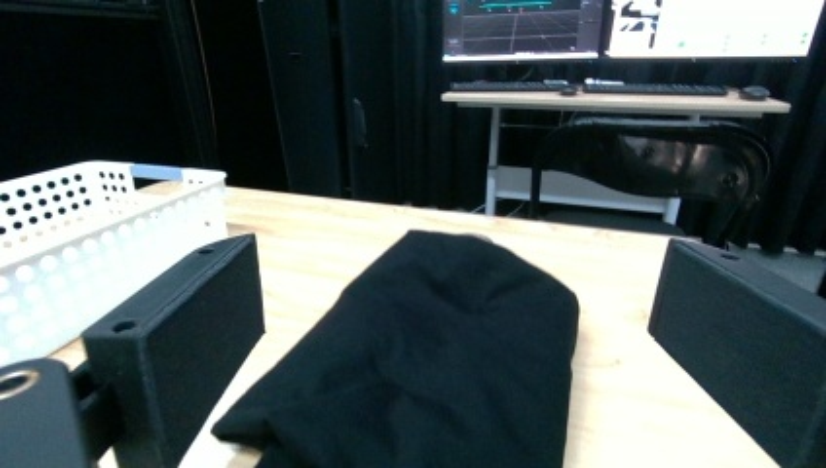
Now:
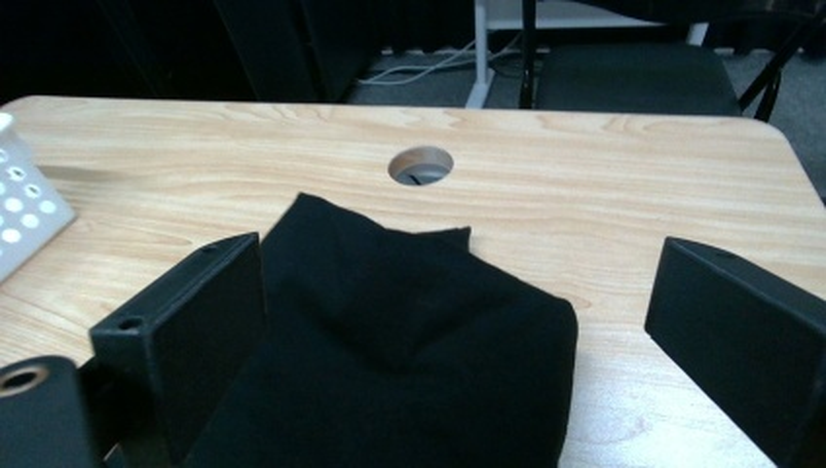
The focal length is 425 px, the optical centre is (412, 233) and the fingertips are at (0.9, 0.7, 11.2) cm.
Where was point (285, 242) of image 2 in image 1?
[408, 246]
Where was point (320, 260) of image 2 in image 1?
[432, 254]
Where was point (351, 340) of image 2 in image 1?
[449, 295]
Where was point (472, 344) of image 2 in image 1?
[520, 298]
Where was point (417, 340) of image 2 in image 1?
[489, 295]
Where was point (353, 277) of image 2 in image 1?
[452, 261]
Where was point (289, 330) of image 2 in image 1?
[412, 287]
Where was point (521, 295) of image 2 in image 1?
[546, 279]
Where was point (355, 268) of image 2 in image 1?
[453, 256]
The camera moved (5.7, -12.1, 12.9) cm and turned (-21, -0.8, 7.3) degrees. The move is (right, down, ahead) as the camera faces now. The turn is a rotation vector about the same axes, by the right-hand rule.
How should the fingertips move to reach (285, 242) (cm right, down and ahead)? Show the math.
Same point in image 1: (408, 246)
Lens distortion: small
With the camera's turn undone = (408, 246) rotated by (21, 0.8, -7.3) degrees = (405, 85)
Shift in y = 85 − 242 = -157 px
Pixels from centre = 85 − 233 = -148 px
Depth = (focal length × move down − pixels from centre × move ahead) / shift = (425 × (-12.1) − (-148) × 12.9) / (-157) = (-5142.5 − (-1909.2)) / (-157) = -3233.3 / (-157) = 20.6 cm
Right of the camera = (x − centre x) × depth / focal length = (285 − 412) × 20.6 / 425 = -6.2 cm
Down from the camera = (y − centre y) × depth / focal length = (242 − 233) × 20.6 / 425 = 0.4 cm
From the fingertips = (right, down, depth) − fingertips = (-6.2, 0.4, 20.6) − (0.9, 0.7, 11.2) = (-7.1, -0.3, 9.4) cm
Is that point where the fingertips would close? no
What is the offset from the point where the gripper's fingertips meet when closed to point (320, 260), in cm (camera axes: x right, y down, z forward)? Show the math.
Same point in image 1: (432, 254)
Lens distortion: small
With the camera's turn undone = (432, 254) rotated by (21, 0.8, -7.3) degrees = (431, 91)
Shift in y = 91 − 260 = -169 px
Pixels from centre = 91 − 233 = -142 px
Depth = (focal length × move down − pixels from centre × move ahead) / shift = (425 × (-12.1) − (-142) × 12.9) / (-169) = (-5142.5 − (-1831.8)) / (-169) = -3310.7 / (-169) = 19.6 cm
Right of the camera = (x − centre x) × depth / focal length = (320 − 412) × 19.6 / 425 = -4.2 cm
Down from the camera = (y − centre y) × depth / focal length = (260 − 233) × 19.6 / 425 = 1.2 cm
From the fingertips = (right, down, depth) − fingertips = (-4.2, 1.2, 19.6) − (0.9, 0.7, 11.2) = (-5.1, 0.5, 8.4) cm
Is that point where the fingertips would close? no
